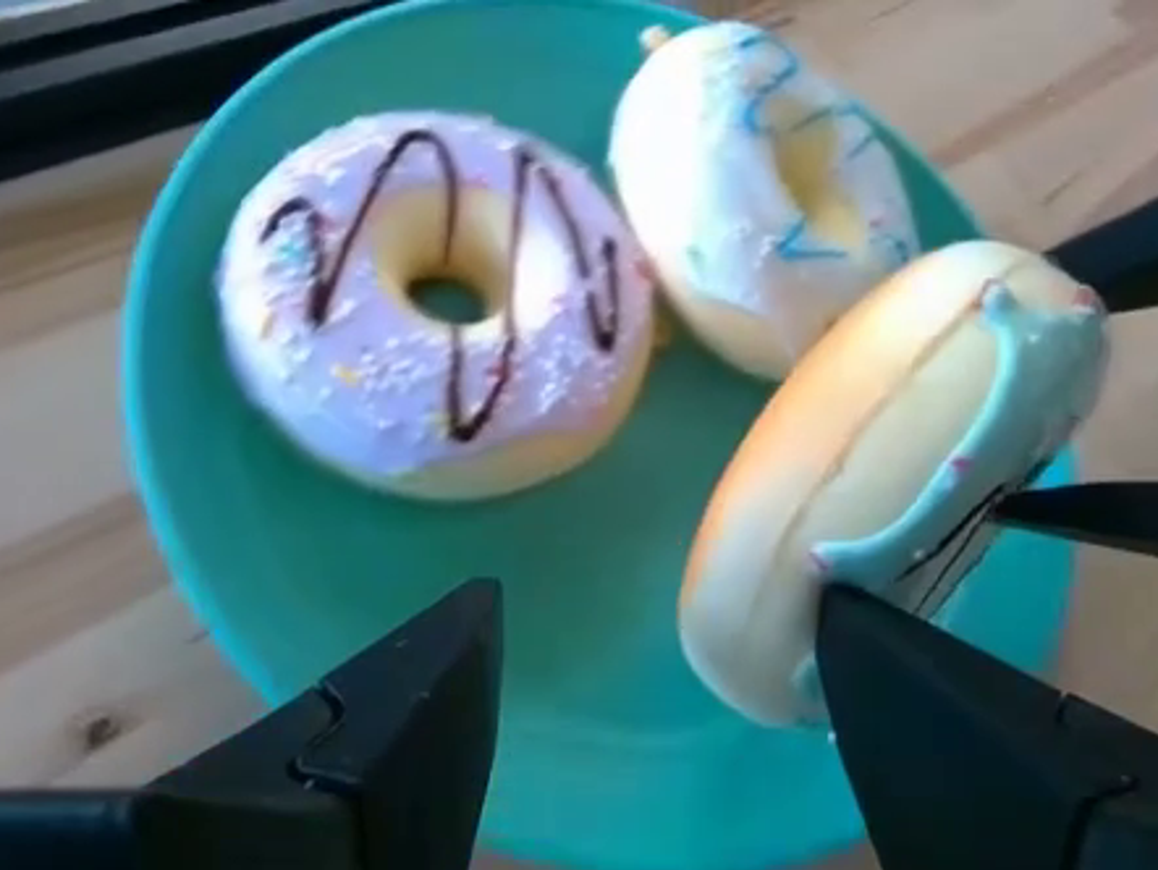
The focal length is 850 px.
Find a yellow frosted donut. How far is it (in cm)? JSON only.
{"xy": [886, 478], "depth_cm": 10.0}
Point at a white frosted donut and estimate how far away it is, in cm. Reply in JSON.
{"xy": [768, 189], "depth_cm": 16.6}
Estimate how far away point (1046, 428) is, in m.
0.107
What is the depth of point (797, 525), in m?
0.103
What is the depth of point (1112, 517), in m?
0.126
